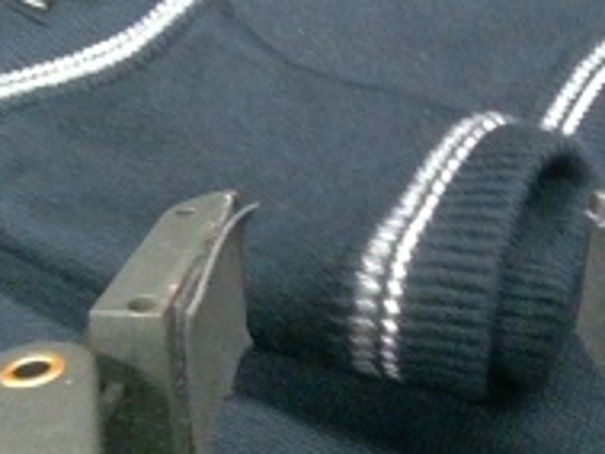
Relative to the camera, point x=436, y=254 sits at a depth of 11.8 cm.
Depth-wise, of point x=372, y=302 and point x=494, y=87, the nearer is point x=372, y=302.
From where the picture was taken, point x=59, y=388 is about 6.9 cm away.
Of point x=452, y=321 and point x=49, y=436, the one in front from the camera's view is point x=49, y=436.
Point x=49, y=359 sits 7.3 cm from the camera.
